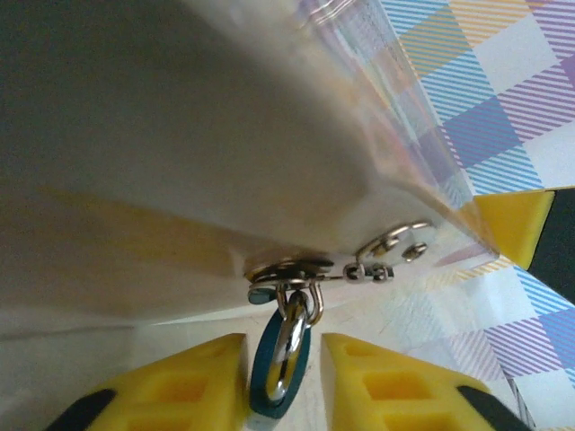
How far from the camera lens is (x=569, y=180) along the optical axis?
0.528 m

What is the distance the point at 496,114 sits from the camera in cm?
56.6

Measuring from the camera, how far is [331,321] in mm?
185

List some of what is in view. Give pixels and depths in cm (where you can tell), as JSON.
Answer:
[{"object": "metal hasp", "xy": [287, 268], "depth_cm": 8.2}, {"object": "padlock", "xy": [260, 382], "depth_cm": 7.6}, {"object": "pink tin", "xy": [180, 135]}]

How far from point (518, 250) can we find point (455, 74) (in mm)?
543

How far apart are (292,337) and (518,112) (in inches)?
24.88

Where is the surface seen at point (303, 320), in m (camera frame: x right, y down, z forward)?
(0.005, 0.023, 0.079)

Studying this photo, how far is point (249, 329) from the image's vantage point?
13.4 cm

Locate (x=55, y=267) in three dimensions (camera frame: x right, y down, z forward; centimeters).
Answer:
(-4.0, 0.9, 6.1)

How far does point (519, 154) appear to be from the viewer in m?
0.555

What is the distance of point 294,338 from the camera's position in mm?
77

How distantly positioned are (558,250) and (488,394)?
0.377 ft

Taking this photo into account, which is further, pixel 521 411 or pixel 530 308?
pixel 530 308

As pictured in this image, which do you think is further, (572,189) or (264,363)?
(572,189)

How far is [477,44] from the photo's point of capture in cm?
57.1

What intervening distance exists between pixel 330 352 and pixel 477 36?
0.666 m

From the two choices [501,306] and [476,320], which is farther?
[501,306]

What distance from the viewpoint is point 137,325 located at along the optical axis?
0.319 ft
